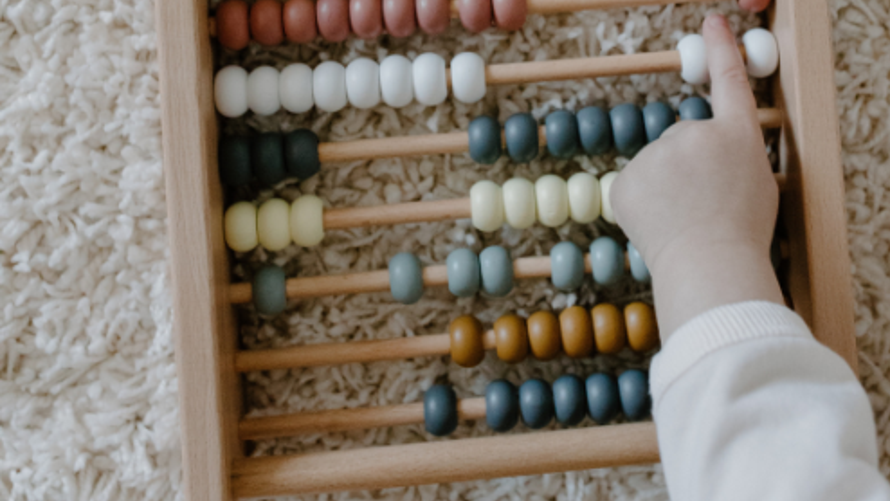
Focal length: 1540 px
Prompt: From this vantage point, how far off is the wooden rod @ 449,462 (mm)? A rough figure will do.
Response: ~549mm

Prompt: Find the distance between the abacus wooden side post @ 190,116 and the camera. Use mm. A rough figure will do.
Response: ~535mm

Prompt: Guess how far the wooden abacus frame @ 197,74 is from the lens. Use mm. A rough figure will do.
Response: ~536mm

